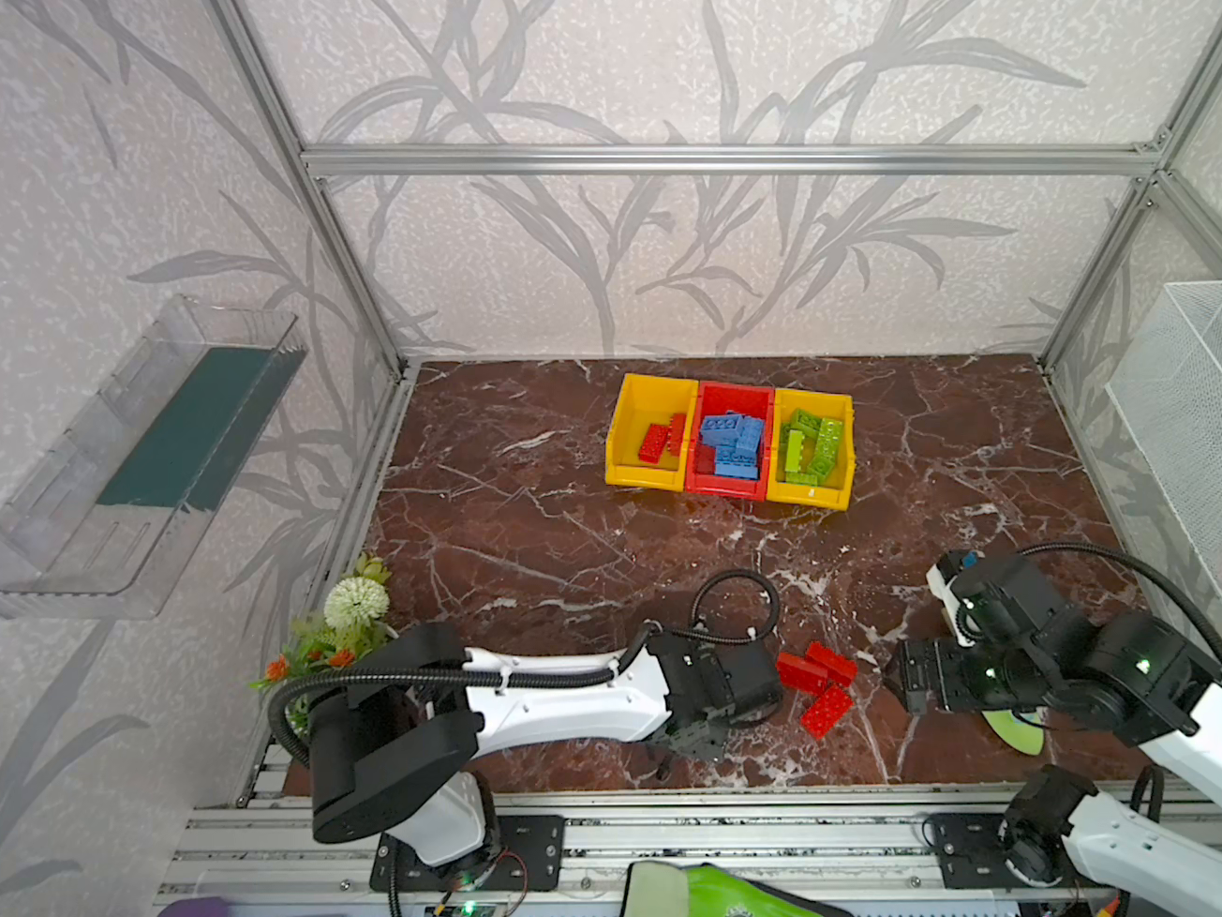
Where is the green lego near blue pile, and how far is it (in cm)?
(828, 439), 109.0 cm
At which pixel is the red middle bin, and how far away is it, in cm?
(717, 397), 107.6 cm
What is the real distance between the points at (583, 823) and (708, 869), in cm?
14.9
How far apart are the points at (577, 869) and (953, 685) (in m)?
0.45
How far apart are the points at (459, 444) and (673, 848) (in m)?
0.67
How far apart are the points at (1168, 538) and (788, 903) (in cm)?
53.0
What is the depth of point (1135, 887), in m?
0.58
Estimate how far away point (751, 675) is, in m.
0.65
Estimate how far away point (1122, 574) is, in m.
0.97
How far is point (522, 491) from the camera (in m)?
1.06
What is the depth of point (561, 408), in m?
1.17
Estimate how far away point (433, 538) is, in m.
1.01
